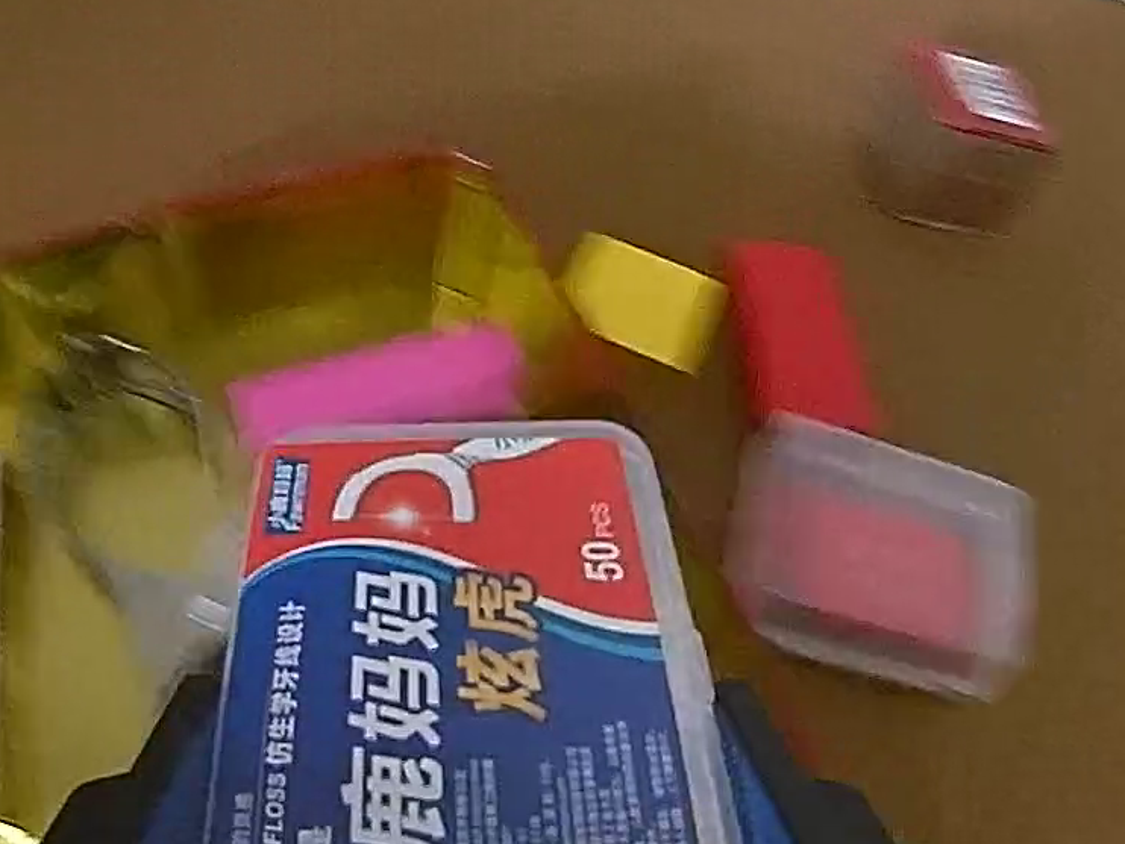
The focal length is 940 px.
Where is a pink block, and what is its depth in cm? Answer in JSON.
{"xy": [376, 379], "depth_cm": 18.1}
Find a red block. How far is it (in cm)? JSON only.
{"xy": [801, 334], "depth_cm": 21.0}
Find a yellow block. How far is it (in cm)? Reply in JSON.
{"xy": [649, 296], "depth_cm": 19.8}
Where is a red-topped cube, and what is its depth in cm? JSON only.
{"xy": [968, 137], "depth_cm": 23.2}
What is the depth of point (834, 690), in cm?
18.7
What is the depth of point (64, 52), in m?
0.27
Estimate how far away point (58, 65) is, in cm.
27.0
